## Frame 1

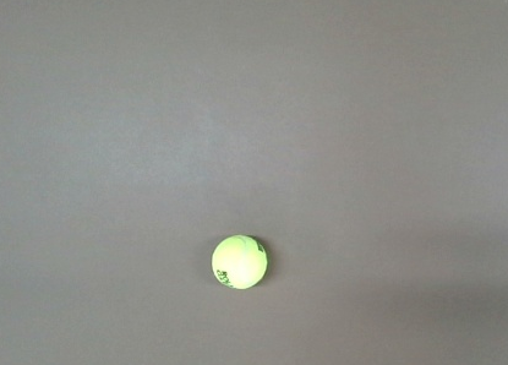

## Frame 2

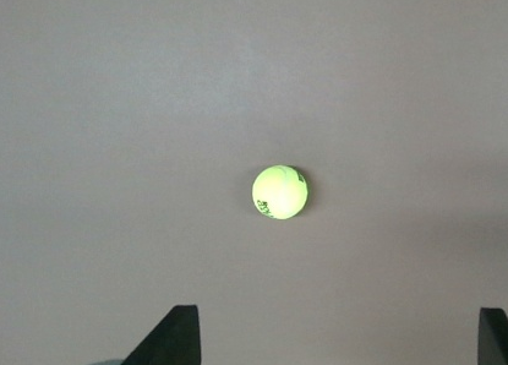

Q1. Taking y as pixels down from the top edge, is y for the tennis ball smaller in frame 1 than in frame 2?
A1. No

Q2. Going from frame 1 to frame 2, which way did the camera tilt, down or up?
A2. Down

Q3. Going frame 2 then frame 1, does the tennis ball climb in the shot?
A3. No

